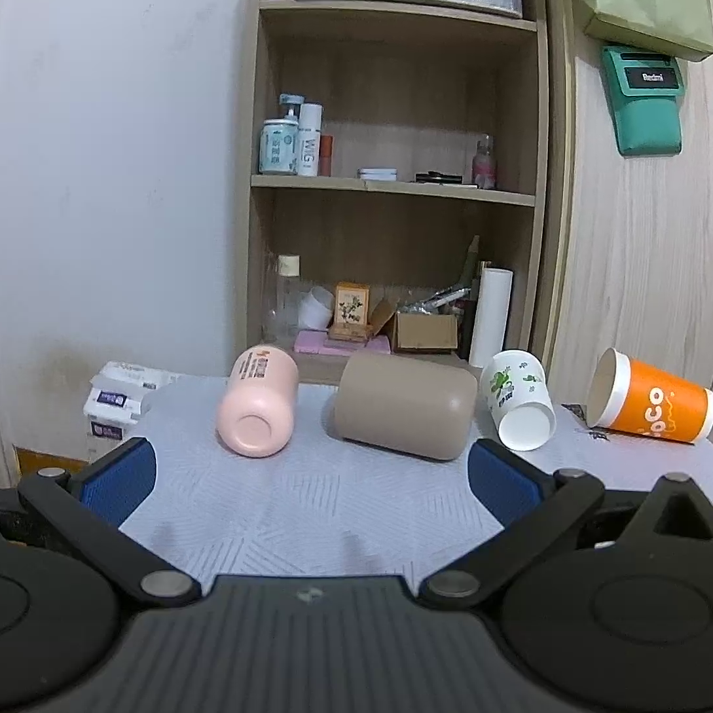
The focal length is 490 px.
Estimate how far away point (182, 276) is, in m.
1.168
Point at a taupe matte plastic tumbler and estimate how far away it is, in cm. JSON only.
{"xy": [402, 405], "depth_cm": 37.4}
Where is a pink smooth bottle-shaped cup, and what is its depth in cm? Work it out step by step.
Position in the image: (258, 408)
Edge pixels: (222, 398), (295, 405)
Size in pixels = sqrt((295 - 222)**2 + (405 - 398)**2) = 73 px
Real size ~ 5.7 cm
Depth = focal length * real size / size in pixels = 490 * 5.7 / 73 = 38.3 cm
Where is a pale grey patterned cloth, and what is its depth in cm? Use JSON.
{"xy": [301, 513], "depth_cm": 31.1}
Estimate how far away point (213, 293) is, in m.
1.172
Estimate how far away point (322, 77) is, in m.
0.944
